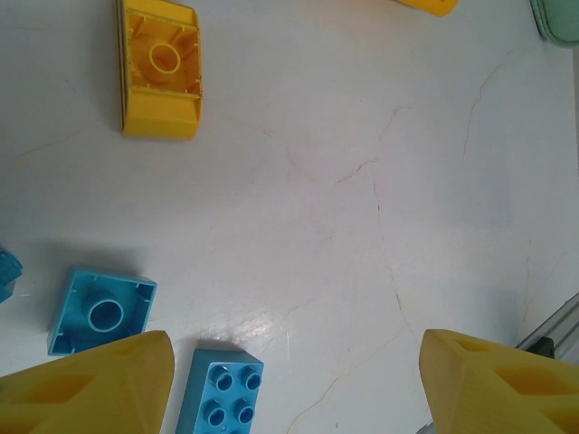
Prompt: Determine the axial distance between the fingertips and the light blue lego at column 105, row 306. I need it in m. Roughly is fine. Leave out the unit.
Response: 0.04

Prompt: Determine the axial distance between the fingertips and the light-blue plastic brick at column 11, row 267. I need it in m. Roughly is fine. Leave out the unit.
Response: 0.03

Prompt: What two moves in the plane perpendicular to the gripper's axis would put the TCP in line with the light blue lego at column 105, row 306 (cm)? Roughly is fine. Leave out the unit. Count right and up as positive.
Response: [-8, -2]

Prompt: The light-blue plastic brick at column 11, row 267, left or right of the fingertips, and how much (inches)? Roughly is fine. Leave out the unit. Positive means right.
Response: -4

